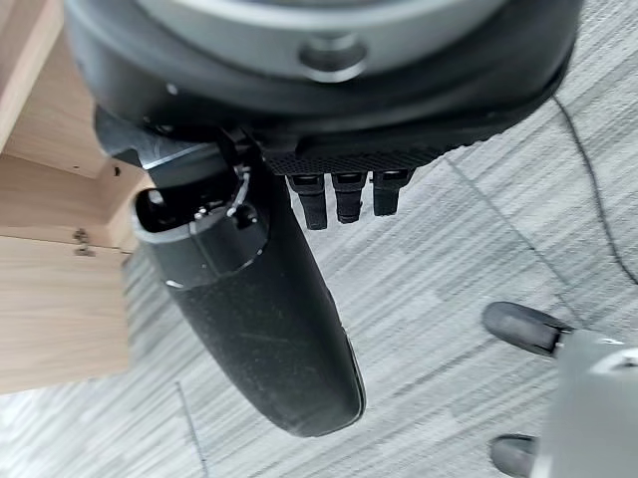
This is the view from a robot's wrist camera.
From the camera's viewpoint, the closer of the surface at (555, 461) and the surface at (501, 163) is the surface at (555, 461).
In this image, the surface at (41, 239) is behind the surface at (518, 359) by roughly 39.9 cm.
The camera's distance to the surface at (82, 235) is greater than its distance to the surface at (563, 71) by 96.7 cm.
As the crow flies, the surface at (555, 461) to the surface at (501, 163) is 49.3 cm.
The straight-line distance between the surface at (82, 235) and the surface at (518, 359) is 127.5 cm.
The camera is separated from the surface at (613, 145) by 48.0 cm.
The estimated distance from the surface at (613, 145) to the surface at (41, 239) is 139.7 cm.
